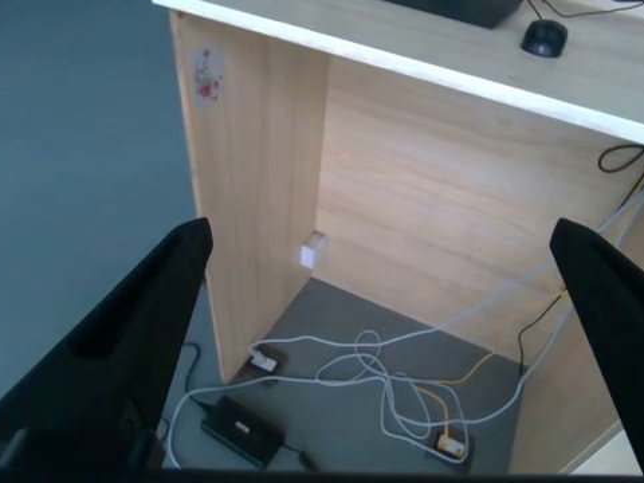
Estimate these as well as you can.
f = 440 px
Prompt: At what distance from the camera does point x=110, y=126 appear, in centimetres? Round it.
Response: 211 cm

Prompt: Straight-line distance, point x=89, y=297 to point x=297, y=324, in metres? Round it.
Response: 0.71 m

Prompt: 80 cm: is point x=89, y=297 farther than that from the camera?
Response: Yes

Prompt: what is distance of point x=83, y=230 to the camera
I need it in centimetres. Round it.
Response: 171 cm

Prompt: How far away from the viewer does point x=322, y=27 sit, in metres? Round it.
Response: 0.46 m

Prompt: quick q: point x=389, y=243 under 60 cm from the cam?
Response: No

